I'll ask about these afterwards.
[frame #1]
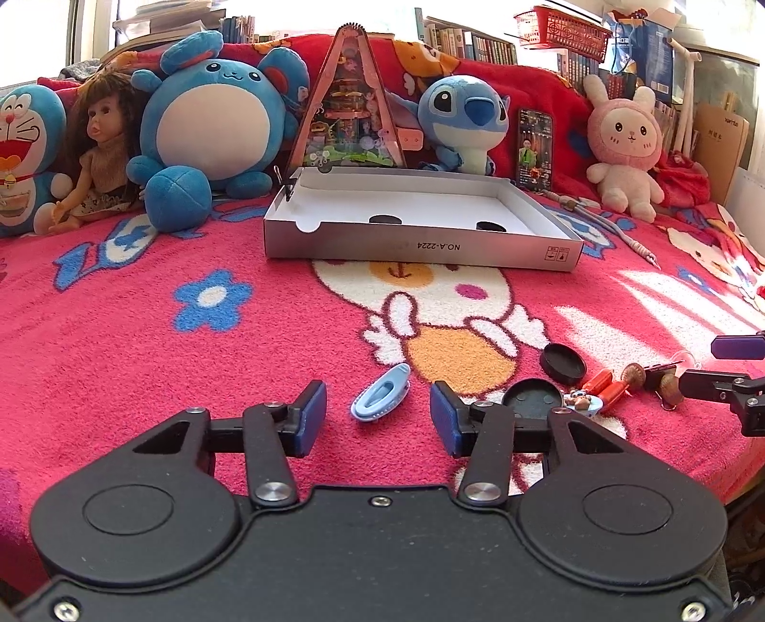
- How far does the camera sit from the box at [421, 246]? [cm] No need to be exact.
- The box at [421, 246] sits 29 centimetres from the camera.
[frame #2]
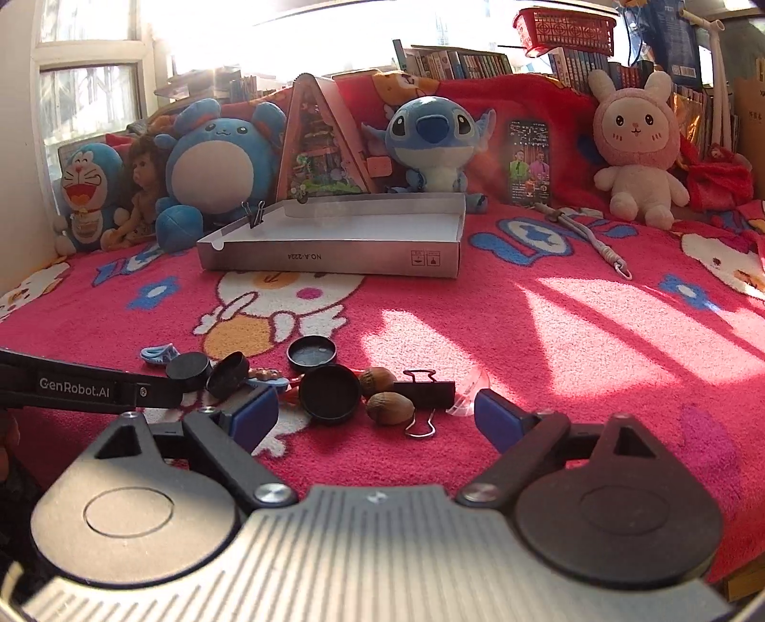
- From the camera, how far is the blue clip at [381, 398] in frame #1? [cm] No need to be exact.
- The blue clip at [381, 398] in frame #1 is at a depth of 17 centimetres.
